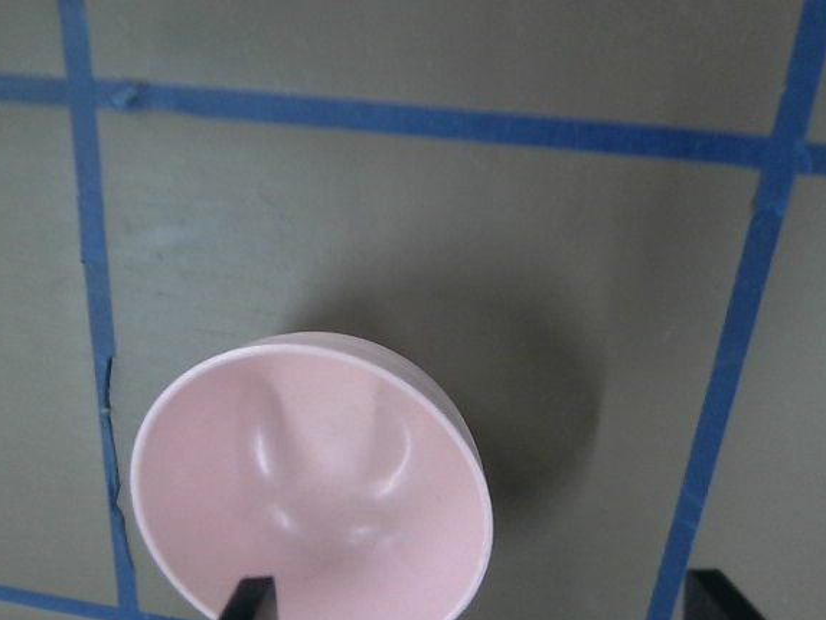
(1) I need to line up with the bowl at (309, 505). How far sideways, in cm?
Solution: Best guess: 6.1 cm to the left.
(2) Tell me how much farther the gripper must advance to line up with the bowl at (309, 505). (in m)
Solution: 0.111 m from the fingertips.
